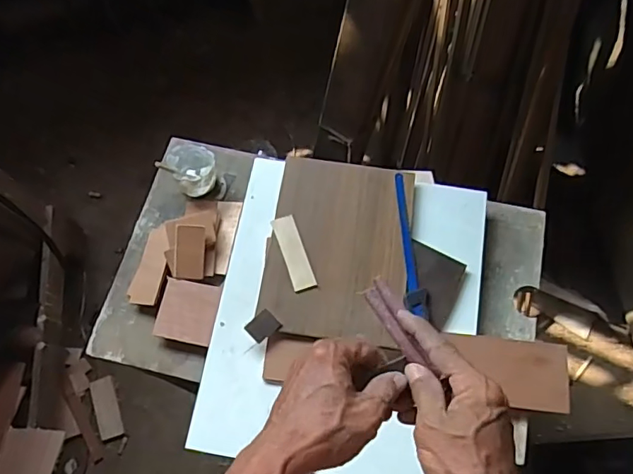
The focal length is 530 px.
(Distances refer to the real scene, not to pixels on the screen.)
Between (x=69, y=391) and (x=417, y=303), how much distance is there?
0.927 m

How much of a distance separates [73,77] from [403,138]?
2.993ft

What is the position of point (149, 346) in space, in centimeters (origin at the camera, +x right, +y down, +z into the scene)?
(-22.4, 14.7, 70.6)

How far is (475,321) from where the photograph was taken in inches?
27.00

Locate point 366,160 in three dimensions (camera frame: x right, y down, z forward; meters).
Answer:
(0.128, -0.198, 1.361)

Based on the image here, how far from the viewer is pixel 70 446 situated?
1.174 metres

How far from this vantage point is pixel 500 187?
1.136 m

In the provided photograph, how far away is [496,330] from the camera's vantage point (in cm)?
70.2

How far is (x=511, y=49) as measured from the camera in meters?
1.000

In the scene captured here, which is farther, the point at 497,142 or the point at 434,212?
the point at 497,142

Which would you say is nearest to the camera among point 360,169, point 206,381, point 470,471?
point 470,471

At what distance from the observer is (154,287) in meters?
0.708

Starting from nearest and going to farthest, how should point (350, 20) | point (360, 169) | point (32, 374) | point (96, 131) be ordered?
point (360, 169), point (350, 20), point (32, 374), point (96, 131)

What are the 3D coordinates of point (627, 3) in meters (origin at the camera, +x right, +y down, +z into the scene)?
(0.605, -0.455, 1.035)

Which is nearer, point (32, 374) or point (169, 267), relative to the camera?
point (169, 267)

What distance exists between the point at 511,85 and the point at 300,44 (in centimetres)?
61.2

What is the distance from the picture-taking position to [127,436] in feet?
3.922

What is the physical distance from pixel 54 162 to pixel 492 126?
1142 mm

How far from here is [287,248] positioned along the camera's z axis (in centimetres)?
69.9

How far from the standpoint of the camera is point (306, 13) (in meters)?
1.411

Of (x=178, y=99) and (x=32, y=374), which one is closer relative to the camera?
(x=32, y=374)

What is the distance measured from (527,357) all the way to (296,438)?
42.3 cm

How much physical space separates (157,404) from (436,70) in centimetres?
95.1
